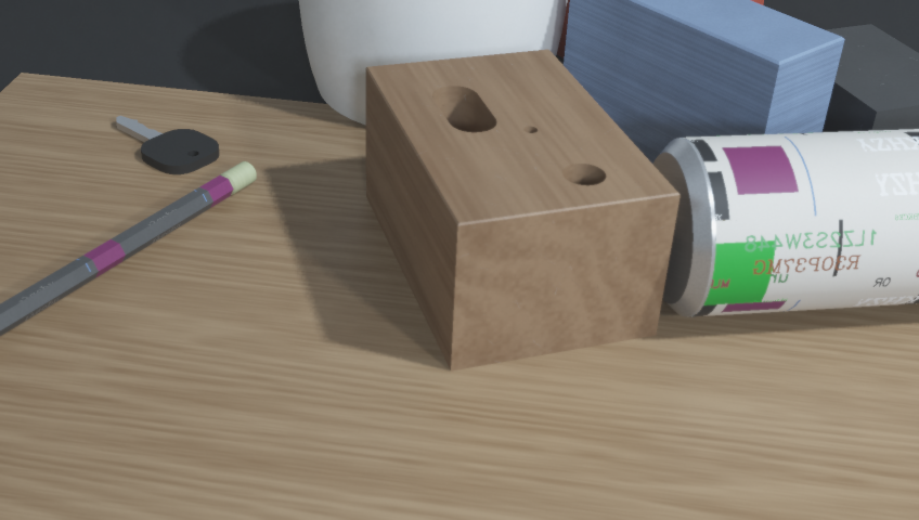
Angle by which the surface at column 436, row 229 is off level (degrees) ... 90
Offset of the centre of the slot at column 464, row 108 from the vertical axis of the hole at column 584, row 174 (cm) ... 5.0
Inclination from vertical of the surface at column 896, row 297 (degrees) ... 31
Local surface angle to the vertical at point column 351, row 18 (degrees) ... 2
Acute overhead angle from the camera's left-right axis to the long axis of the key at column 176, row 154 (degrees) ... 39
